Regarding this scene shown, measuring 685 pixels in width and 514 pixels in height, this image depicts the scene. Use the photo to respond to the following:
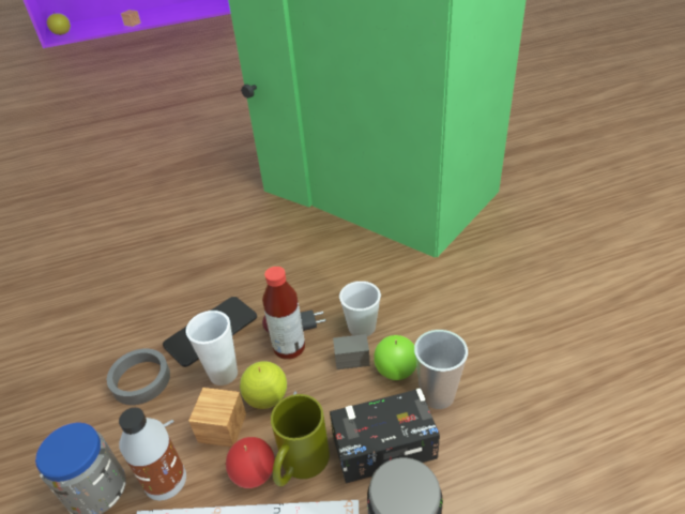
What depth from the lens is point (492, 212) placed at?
1.199 metres

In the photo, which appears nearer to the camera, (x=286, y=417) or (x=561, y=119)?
(x=286, y=417)

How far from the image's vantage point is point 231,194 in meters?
1.314

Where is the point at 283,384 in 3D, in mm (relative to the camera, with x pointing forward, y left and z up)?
(848, 89, -191)

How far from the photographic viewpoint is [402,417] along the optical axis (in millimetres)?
772

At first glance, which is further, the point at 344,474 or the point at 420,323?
the point at 420,323

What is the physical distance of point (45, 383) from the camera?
934 mm

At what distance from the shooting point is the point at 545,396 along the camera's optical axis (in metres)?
0.854

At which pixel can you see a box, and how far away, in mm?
(383, 434), 754 mm

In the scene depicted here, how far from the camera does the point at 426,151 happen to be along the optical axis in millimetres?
967

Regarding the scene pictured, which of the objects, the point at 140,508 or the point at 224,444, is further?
the point at 224,444

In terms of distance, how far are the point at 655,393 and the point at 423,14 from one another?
0.657m

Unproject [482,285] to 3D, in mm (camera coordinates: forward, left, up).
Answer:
(1039, -256, -52)

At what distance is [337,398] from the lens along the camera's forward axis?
0.875 metres

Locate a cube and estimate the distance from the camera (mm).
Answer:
[217,417], 798 mm

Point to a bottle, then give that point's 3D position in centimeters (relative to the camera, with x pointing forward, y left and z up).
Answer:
(151,454), at (70.4, 23.7, -24.5)

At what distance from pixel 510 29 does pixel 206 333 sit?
2.375 feet

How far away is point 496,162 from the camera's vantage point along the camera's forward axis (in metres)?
1.169

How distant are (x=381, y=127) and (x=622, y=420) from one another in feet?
1.966

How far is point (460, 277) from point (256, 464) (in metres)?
0.514
